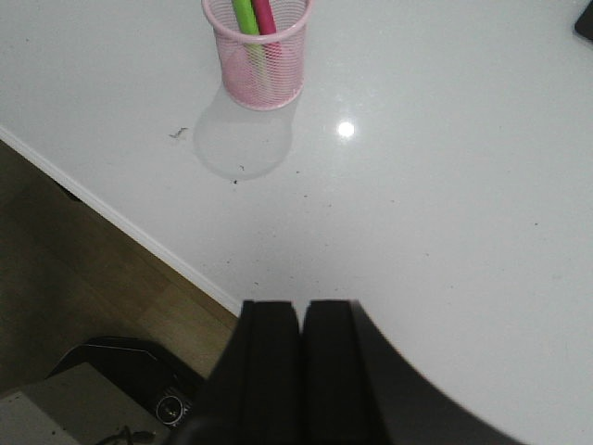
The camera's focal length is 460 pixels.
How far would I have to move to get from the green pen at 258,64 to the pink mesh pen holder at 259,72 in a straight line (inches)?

0.5 inches

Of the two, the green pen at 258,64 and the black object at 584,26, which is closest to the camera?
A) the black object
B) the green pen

B

